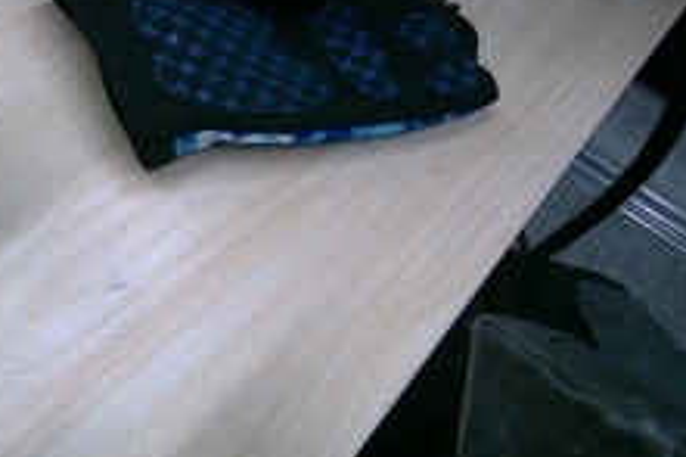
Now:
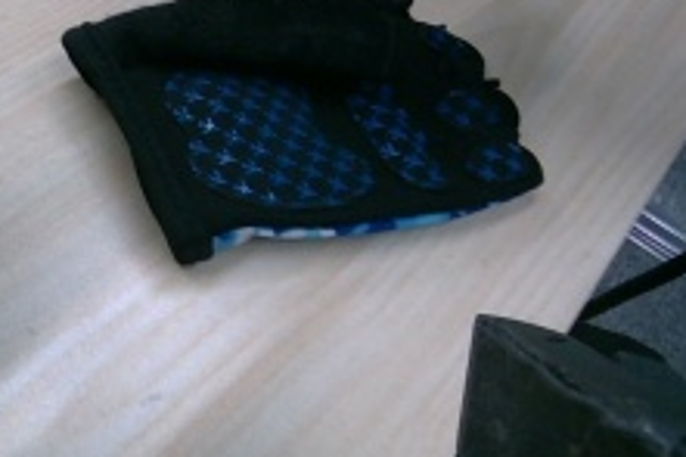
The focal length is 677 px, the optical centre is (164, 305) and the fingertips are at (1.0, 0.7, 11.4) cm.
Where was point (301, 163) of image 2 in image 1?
[261, 74]
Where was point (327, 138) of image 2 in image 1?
[287, 53]
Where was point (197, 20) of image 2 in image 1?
out of view
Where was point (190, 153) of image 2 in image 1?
[155, 64]
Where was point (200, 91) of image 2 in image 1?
[165, 8]
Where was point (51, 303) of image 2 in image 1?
[21, 202]
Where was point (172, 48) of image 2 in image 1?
out of view
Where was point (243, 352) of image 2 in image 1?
[205, 246]
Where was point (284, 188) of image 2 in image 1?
[243, 95]
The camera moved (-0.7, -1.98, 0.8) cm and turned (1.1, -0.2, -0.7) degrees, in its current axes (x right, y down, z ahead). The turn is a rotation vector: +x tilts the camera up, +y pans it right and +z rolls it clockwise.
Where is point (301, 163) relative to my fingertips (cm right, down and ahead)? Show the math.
Match in image 1: (261, 74)
Lens distortion: small
Without the rotation = (261, 74) rotated by (-1.1, 0.2, 0.7) degrees = (266, 90)
Shift in y = 90 − 163 = -73 px
Pixels from centre = 90 − 305 = -215 px
Depth = (focal length × move down − pixels from centre × move ahead) / shift = (677 × (-1.98) − (-215) × 0.8) / (-73) = (-1340.46 − (-172)) / (-73) = -1168.46 / (-73) = 16.0 cm
Right of the camera = (x − centre x) × depth / focal length = (301 − 164) × 16.0 / 677 = 3.2 cm
Down from the camera = (y − centre y) × depth / focal length = (163 − 305) × 16.0 / 677 = -3.4 cm
From the fingertips = (right, down, depth) − fingertips = (3.2, -3.4, 16.0) − (1.0, 0.7, 11.4) = (2.2, -4.1, 4.6) cm
Between the fingers? no
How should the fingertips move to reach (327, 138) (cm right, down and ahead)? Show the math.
Match in image 1: (287, 53)
Lens distortion: small
Without the rotation = (287, 53) rotated by (-1.1, 0.2, 0.7) degrees = (292, 69)
Shift in y = 69 − 138 = -69 px
Pixels from centre = 69 − 305 = -236 px
Depth = (focal length × move down − pixels from centre × move ahead) / shift = (677 × (-1.98) − (-236) × 0.8) / (-69) = (-1340.46 − (-188.8)) / (-69) = -1151.66 / (-69) = 16.7 cm
Right of the camera = (x − centre x) × depth / focal length = (327 − 164) × 16.7 / 677 = 4.0 cm
Down from the camera = (y − centre y) × depth / focal length = (138 − 305) × 16.7 / 677 = -4.1 cm
From the fingertips = (right, down, depth) − fingertips = (4.0, -4.1, 16.7) − (1.0, 0.7, 11.4) = (3.0, -4.8, 5.3) cm
Between the fingers? no
